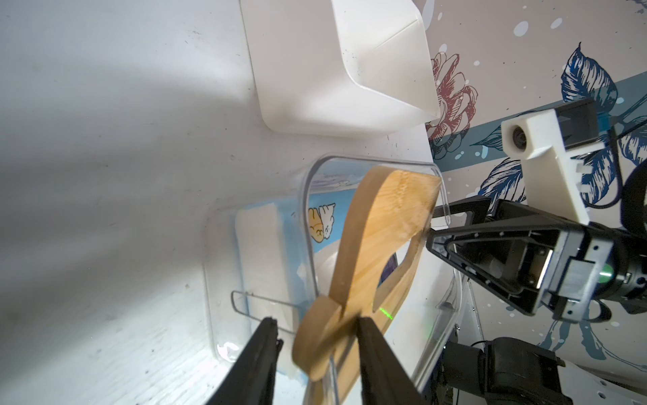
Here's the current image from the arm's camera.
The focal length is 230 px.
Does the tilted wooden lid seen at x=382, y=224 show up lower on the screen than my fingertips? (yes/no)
No.
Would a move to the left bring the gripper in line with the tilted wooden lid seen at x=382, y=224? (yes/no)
no
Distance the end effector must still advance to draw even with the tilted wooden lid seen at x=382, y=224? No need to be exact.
Around 0.02 m forward.
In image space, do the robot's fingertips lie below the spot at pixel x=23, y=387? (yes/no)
No.
